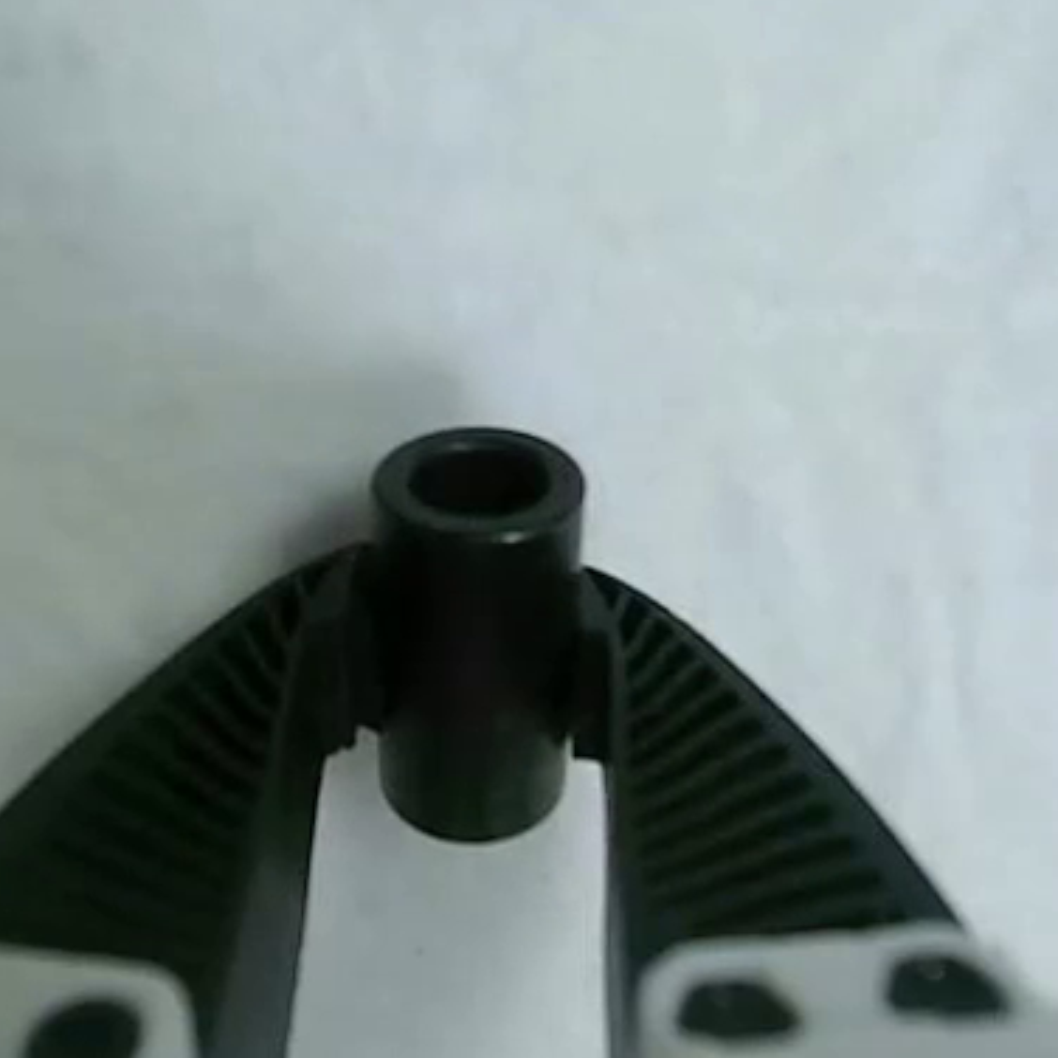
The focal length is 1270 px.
(1) Give an estimate of the overall length of the black cylindrical sleeve at column 476, row 628. [mm] Roughly is fine.
Solution: 40
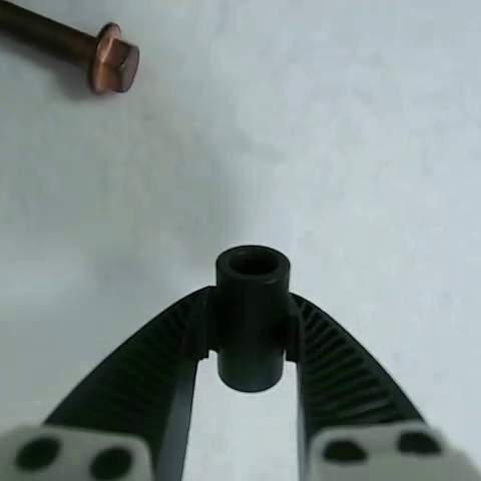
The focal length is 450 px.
(2) Give an estimate of the overall length of the upright black sleeve at column 254, row 316. [mm] Roughly is fine.
Solution: 41
